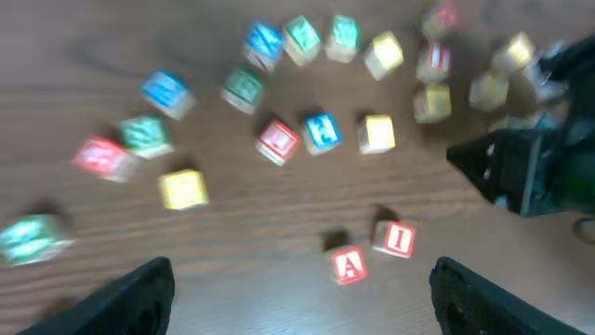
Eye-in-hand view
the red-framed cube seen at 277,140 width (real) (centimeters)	4
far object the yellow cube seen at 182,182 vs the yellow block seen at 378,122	yellow block
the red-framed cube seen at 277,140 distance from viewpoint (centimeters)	31
